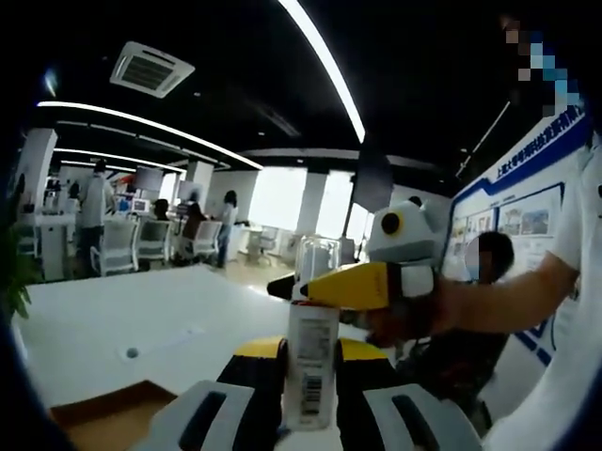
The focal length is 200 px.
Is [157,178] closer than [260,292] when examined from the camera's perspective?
No

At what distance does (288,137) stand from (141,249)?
3.576 metres

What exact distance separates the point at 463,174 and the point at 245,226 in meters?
4.921

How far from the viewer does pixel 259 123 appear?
328.1cm

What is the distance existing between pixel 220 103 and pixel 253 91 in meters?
0.818

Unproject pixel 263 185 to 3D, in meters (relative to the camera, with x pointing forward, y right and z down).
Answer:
(5.151, -1.288, -1.678)

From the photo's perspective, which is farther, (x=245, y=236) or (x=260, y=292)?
(x=245, y=236)

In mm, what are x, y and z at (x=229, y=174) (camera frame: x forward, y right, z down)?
(5436, -2474, -2222)

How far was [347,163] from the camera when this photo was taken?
447.1 centimetres

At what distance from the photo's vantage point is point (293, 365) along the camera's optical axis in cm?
9.0

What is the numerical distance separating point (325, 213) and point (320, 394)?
15.611ft

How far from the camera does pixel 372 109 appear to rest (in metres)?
2.212

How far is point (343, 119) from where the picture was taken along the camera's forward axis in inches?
110.06

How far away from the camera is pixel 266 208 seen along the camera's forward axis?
510.7 cm

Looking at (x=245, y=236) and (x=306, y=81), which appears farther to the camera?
(x=245, y=236)

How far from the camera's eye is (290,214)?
4.962 metres

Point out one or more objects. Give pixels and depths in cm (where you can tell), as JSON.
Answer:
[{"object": "clear cap", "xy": [316, 256]}, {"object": "white pump bottle", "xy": [311, 362], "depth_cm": 9.1}]

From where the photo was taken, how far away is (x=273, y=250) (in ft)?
16.159
